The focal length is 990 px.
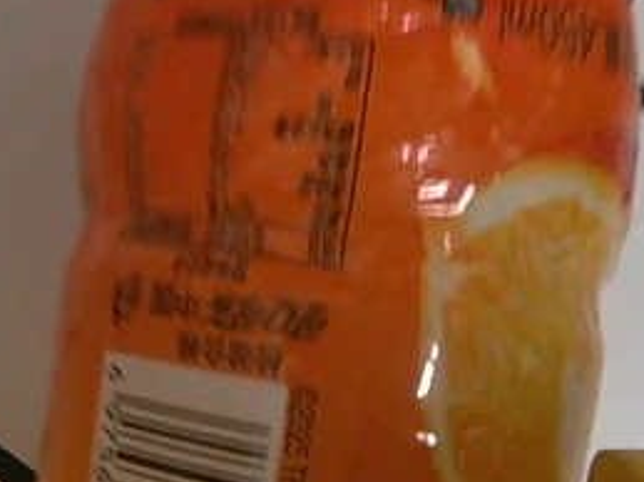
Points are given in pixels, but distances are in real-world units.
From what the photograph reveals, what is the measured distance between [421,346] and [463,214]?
0.040 ft

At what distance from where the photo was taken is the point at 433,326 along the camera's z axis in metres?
0.09

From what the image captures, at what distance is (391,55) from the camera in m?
0.09

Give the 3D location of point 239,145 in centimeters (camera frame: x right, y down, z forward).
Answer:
(-0.8, -0.9, 8.9)

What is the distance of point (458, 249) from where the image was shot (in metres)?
0.09

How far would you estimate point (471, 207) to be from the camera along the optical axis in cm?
8.9

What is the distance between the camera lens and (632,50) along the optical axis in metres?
0.10

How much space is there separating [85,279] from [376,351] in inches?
1.21

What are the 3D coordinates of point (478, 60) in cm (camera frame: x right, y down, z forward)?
(1.4, -1.6, 8.9)

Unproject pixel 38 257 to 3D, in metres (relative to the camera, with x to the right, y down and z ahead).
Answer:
(-0.041, 0.002, 0.140)

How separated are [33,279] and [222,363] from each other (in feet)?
0.20

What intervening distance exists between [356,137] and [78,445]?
4.0 cm

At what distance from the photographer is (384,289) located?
8.7cm

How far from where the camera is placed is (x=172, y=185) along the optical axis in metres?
0.09

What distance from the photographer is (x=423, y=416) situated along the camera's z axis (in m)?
0.09

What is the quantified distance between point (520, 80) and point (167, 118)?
3.3 cm

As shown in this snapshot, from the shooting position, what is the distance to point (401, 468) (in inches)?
3.45
